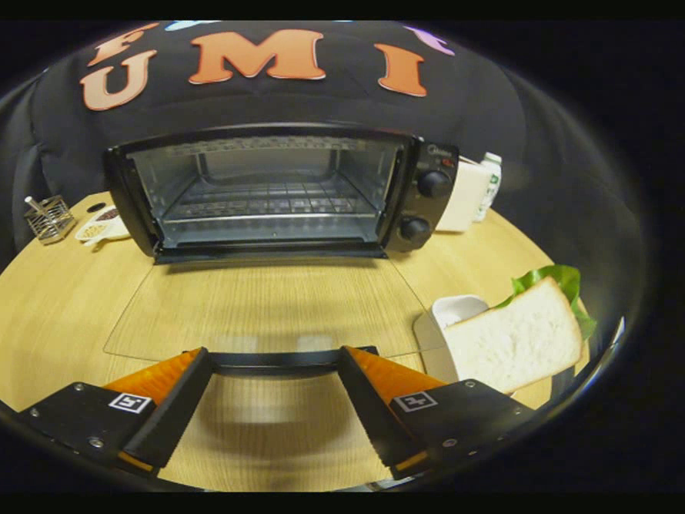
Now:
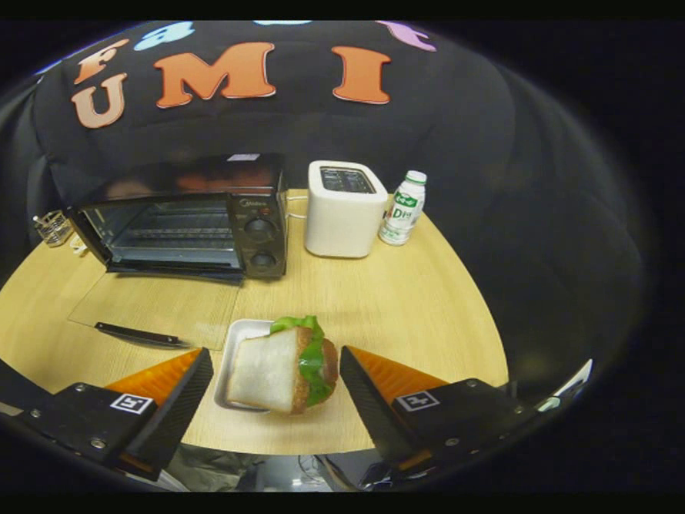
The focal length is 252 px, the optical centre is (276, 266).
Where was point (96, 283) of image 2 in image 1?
[141, 283]
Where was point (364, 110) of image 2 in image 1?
[405, 100]
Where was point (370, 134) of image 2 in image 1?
[414, 123]
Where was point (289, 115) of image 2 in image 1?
[337, 99]
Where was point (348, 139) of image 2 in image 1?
[394, 127]
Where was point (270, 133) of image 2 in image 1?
[318, 116]
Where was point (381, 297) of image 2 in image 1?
[496, 269]
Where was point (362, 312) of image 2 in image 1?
[492, 283]
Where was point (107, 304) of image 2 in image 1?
[168, 312]
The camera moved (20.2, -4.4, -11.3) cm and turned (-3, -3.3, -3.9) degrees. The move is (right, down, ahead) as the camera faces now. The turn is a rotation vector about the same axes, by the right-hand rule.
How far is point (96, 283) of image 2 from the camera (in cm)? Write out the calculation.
Same point in image 1: (141, 283)
Lens distortion: too large to triangulate
Depth: about 43.3 cm
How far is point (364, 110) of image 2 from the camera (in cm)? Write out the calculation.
Same point in image 1: (405, 100)
Lens distortion: too large to triangulate
Depth: about 56.5 cm
